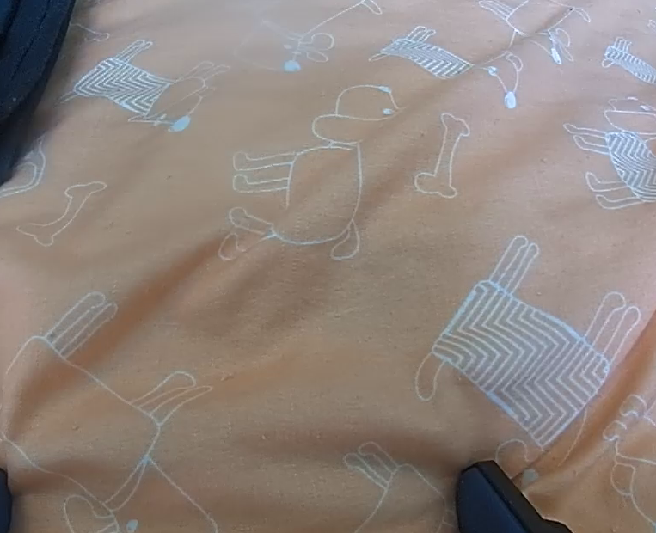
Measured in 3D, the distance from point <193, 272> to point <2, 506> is 6.5 centimeters.
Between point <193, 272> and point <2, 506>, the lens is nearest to point <2, 506>.
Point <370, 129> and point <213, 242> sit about 5.4 centimeters from each other.
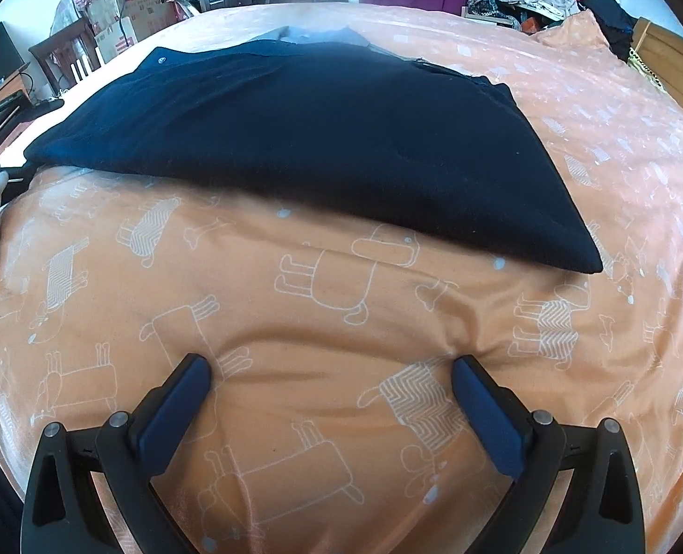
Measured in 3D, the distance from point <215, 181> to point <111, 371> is 10.6 centimeters.
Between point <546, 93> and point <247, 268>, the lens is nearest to point <247, 268>.
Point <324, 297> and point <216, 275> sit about 4.5 centimeters from each other.
